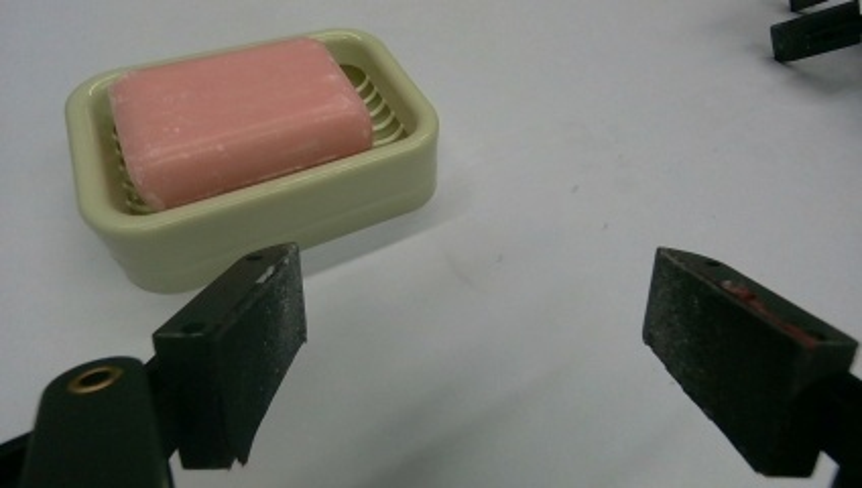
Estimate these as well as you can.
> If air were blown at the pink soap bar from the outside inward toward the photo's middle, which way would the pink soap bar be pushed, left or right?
right
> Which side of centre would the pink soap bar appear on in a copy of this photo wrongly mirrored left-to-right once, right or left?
right
